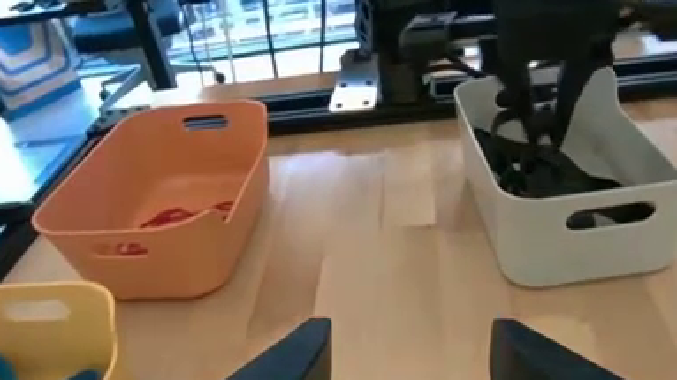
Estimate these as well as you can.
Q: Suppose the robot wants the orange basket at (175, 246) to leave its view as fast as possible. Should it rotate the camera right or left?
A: right
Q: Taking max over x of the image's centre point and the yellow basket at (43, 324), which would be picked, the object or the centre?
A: the centre
